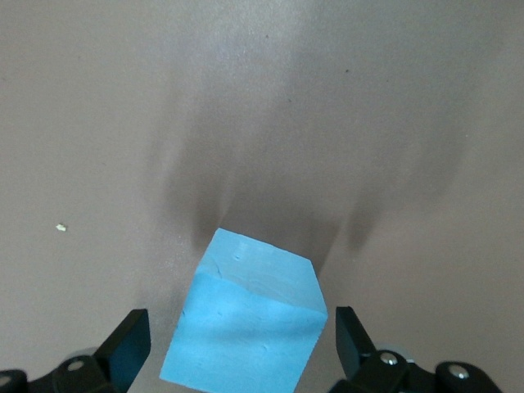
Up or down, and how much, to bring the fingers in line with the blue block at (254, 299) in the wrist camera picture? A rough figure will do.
0.02 m up.

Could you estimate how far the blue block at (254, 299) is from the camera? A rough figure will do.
It's about 0.13 m away.

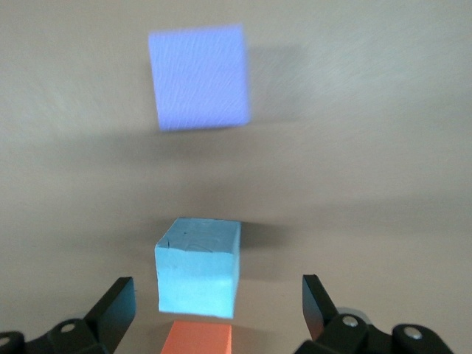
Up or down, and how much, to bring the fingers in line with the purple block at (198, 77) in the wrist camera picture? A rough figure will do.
0.12 m up.

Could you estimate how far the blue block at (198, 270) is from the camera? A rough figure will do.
It's about 0.21 m away.

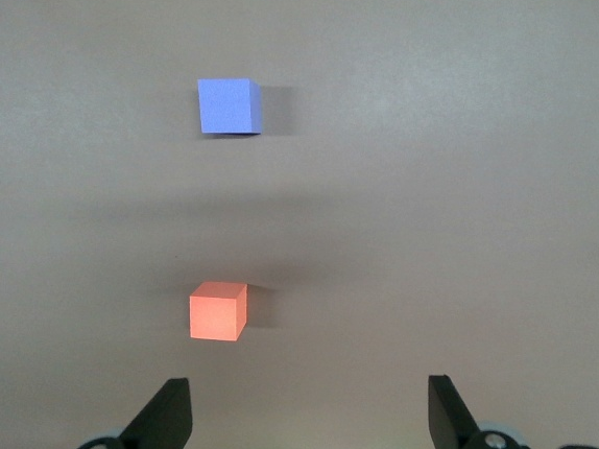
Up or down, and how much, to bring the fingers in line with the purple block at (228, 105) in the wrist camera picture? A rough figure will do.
0.17 m up.

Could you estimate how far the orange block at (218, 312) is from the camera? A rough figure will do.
It's about 0.53 m away.

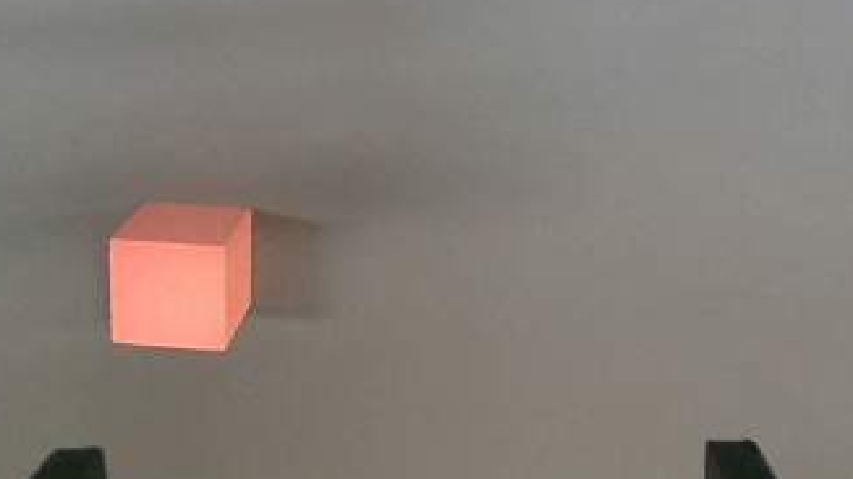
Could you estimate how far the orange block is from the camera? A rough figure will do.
It's about 0.53 m away.

